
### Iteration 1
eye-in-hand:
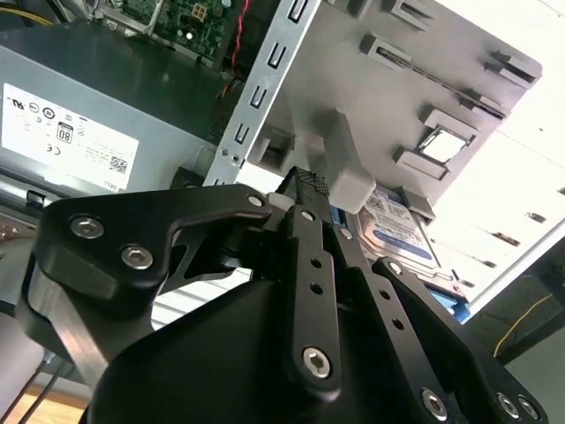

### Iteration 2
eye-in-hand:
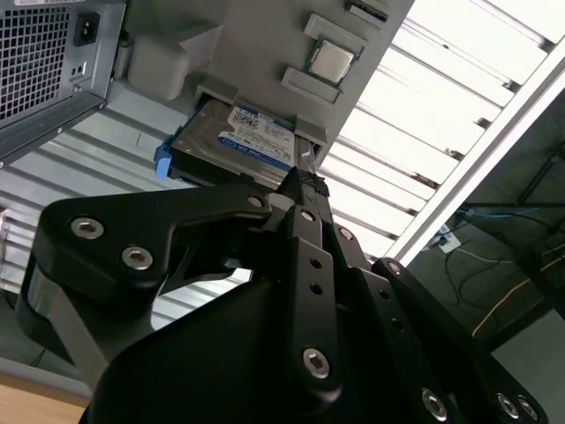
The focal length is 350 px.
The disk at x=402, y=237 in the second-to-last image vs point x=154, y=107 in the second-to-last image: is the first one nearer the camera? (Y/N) N.
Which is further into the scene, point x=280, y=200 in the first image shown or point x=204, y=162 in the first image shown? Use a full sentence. Comparing how far point x=280, y=200 in the first image shown and point x=204, y=162 in the first image shown are from the camera, the farther is point x=204, y=162 in the first image shown.
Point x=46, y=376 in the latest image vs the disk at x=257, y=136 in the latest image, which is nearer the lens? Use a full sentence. In the comparison between point x=46, y=376 in the latest image and the disk at x=257, y=136 in the latest image, the closer to the camera is the disk at x=257, y=136 in the latest image.
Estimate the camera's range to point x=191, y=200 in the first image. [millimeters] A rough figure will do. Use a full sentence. Point x=191, y=200 in the first image sits 98 mm from the camera.
